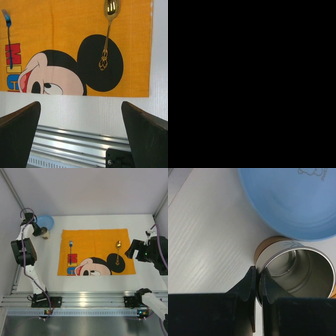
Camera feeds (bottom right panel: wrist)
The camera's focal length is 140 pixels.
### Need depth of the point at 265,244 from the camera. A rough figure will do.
The point at 265,244 sits 177 mm from the camera.

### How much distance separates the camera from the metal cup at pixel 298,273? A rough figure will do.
From the look of it, the metal cup at pixel 298,273 is 178 mm from the camera.

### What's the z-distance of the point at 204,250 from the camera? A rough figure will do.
Looking through the camera, the point at 204,250 is about 188 mm away.

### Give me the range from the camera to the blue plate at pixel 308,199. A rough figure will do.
The depth of the blue plate at pixel 308,199 is 185 mm.

